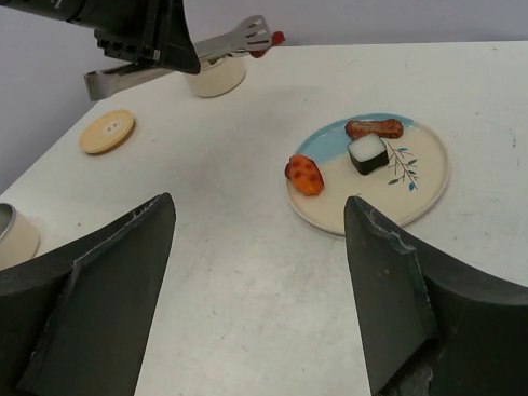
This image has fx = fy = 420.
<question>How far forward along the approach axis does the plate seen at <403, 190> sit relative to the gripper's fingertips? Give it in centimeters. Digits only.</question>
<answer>20.9</answer>
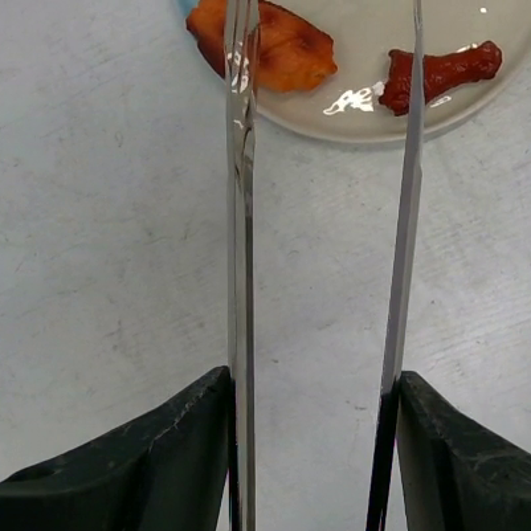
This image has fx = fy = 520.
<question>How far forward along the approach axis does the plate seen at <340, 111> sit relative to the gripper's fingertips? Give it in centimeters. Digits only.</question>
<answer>18.0</answer>
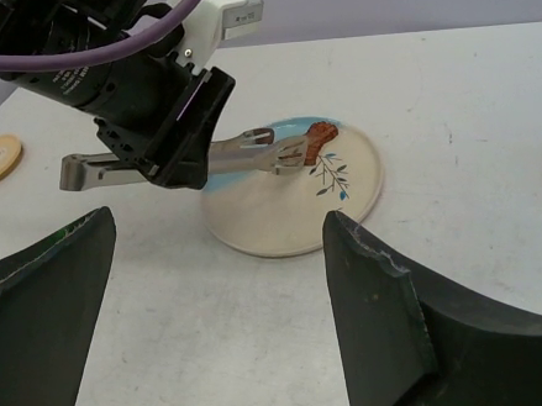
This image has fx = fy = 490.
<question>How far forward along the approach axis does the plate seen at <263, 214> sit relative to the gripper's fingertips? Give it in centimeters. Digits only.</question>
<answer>21.2</answer>
